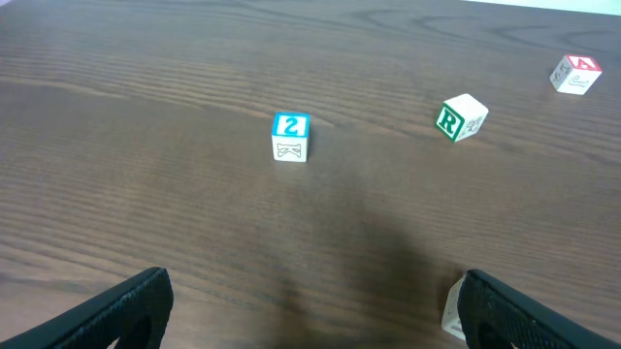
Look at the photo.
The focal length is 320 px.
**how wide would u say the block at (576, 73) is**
That'd be about 1.6 in.

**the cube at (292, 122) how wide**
roughly 1.1 in

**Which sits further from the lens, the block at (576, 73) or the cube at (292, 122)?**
The block sits farther back.

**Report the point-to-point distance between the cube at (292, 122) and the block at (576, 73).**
It comes to 12.5 in.

